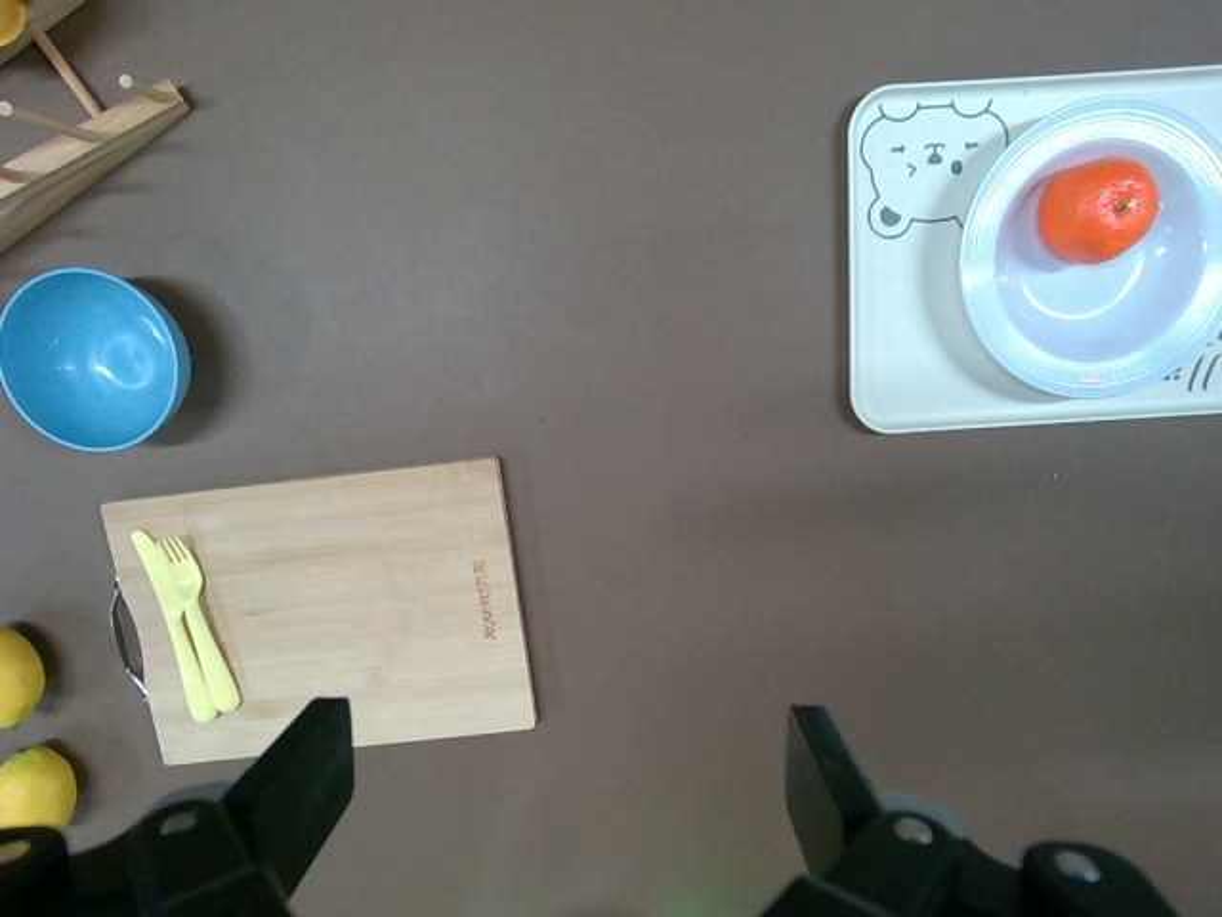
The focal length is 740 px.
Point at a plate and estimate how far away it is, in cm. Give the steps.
Location: (1098, 321)
Endpoints: (1091, 100), (1091, 396)
Size in the image = 396 - 100 = 296 px
True size: about 22.7 cm
Distance = focal length * true size / size in the image = 740 * 22.7 / 296 = 56.8 cm
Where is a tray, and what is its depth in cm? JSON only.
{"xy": [900, 373], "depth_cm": 59.7}
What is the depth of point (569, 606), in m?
0.632
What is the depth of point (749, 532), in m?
0.623
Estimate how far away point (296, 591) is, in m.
0.616
